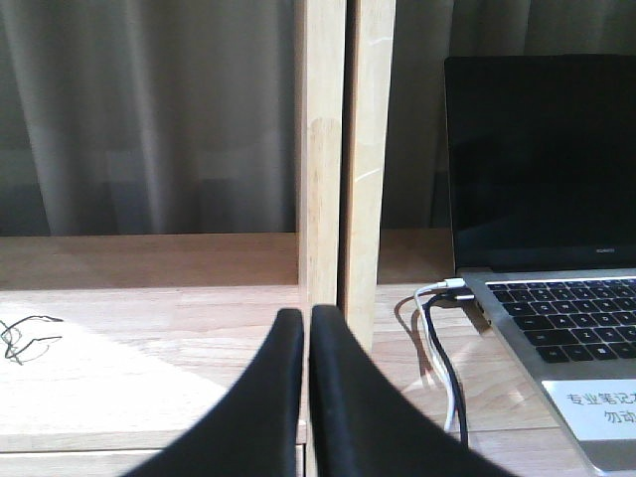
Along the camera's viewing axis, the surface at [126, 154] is 0.632 m out.
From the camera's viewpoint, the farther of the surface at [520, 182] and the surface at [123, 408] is the surface at [520, 182].
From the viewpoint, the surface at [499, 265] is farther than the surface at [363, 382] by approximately 0.411 m.
